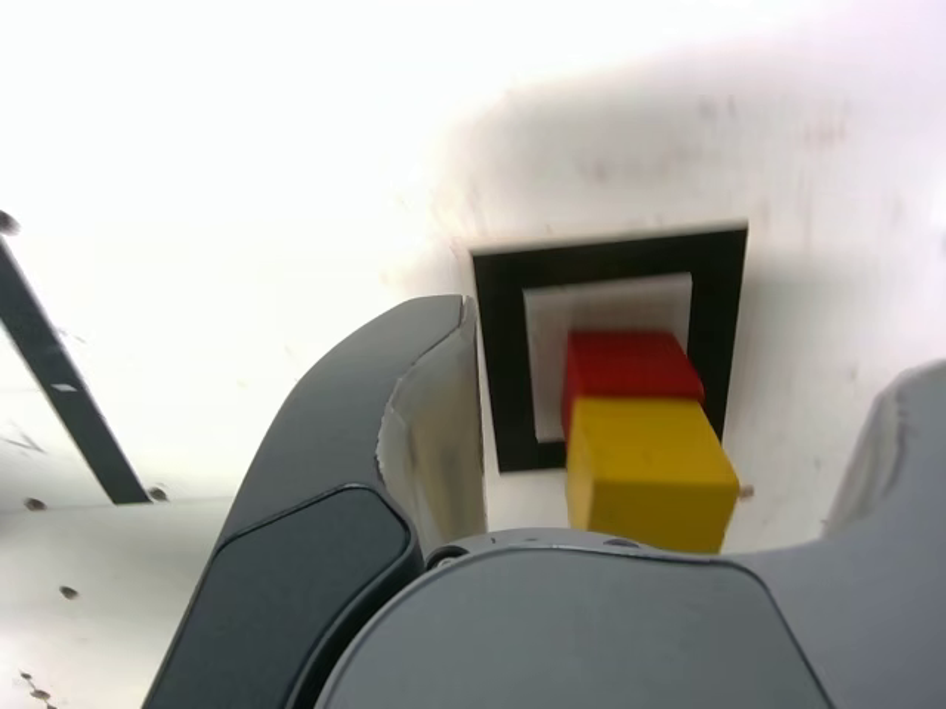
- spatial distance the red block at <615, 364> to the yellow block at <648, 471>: 5 cm
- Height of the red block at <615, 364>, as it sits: 4 cm
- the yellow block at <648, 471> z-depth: 16 cm
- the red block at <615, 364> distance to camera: 20 cm
